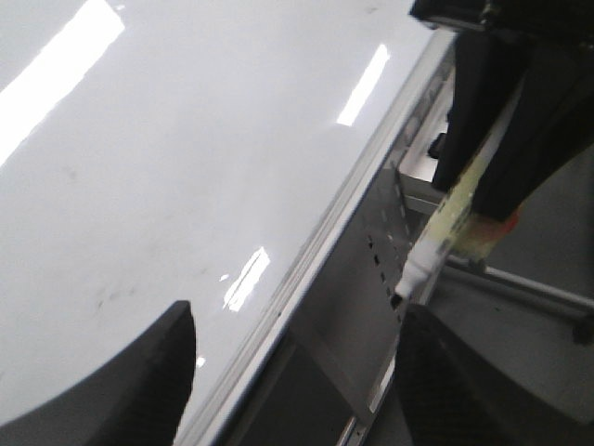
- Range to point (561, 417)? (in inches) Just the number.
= 2.7
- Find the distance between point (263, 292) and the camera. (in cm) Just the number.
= 30.6
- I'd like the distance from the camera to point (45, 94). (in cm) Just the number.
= 28.8
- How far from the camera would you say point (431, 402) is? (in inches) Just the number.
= 3.7
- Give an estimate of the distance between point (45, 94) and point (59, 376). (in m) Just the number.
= 0.169
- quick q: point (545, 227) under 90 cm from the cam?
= no
